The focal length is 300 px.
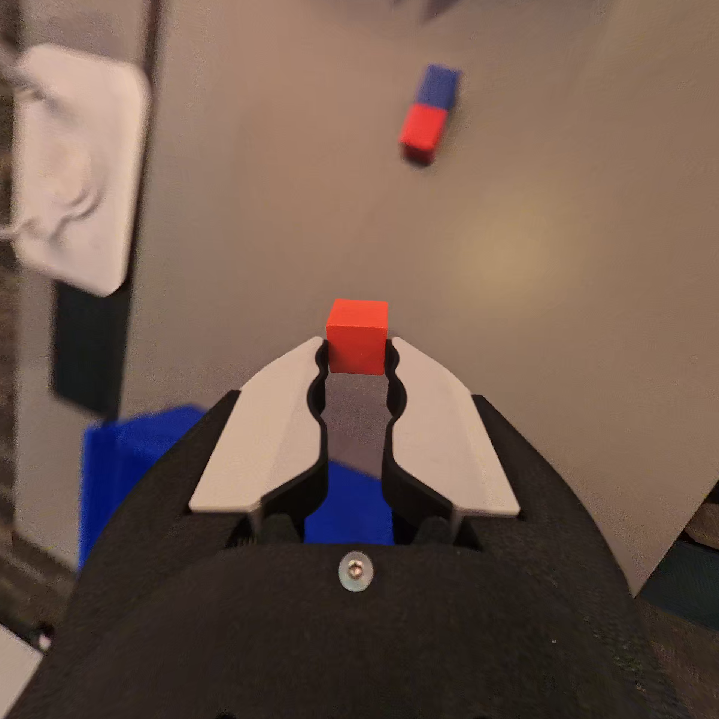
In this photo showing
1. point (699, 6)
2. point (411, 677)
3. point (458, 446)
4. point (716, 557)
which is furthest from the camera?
point (716, 557)

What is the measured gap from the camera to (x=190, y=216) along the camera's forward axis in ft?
1.016

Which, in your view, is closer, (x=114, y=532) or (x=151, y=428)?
(x=114, y=532)

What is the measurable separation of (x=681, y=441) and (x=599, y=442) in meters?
0.055

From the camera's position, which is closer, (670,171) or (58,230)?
(670,171)

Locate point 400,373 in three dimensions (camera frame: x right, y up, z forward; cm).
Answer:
(1.4, -0.5, 10.4)

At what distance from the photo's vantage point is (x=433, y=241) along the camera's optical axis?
25.7cm

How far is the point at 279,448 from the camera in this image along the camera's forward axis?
7.5 centimetres

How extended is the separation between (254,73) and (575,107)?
0.869 ft

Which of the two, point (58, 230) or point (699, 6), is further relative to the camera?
point (58, 230)

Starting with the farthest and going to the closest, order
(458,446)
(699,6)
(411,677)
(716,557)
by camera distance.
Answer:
(716,557) → (699,6) → (458,446) → (411,677)

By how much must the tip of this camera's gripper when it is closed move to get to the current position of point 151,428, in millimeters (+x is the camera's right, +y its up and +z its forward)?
(-191, -71, 134)

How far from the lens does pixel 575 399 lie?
9.86 inches

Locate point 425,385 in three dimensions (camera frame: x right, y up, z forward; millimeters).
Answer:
(21, -9, 98)

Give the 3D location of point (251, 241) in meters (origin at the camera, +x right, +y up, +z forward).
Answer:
(-0.107, 0.116, 0.298)

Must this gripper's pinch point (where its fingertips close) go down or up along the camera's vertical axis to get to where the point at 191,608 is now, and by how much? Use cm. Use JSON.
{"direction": "down", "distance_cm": 4.5}

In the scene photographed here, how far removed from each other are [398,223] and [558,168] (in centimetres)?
12.3

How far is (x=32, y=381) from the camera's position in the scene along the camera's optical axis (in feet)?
1.357

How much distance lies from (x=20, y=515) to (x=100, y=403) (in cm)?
28.9

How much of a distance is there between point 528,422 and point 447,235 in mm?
175

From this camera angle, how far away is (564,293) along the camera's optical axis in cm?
23.9

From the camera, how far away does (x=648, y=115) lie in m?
0.208

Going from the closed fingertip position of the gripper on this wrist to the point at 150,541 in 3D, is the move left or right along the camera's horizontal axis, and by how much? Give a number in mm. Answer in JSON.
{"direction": "left", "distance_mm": 38}

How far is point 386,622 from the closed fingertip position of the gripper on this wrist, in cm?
11.1

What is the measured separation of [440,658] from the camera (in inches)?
1.61

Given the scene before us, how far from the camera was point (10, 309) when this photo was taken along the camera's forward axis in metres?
1.450

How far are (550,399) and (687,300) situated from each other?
115 mm
